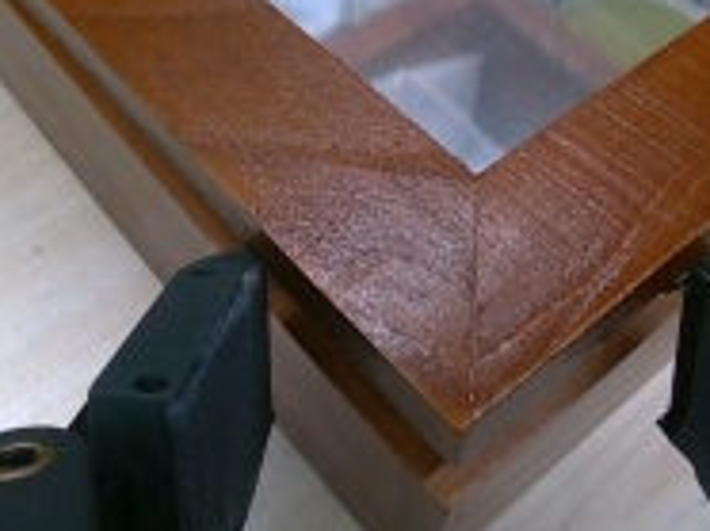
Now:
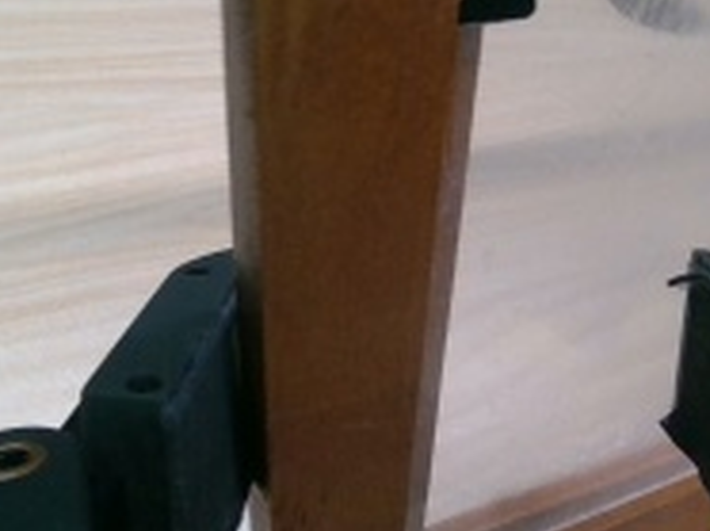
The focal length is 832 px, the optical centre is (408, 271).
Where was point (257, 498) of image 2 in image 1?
on the gripper
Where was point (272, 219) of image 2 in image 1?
moved
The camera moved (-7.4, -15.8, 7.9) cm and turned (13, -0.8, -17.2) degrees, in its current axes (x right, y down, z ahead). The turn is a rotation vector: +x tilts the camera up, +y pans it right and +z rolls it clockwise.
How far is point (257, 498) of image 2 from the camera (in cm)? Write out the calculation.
Match in image 1: it moves with the camera, so can't triangulate
Depth ~ 8.7 cm
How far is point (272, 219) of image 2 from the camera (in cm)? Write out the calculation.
Match in image 1: it moved, so can't triangulate
Depth ~ 6.8 cm
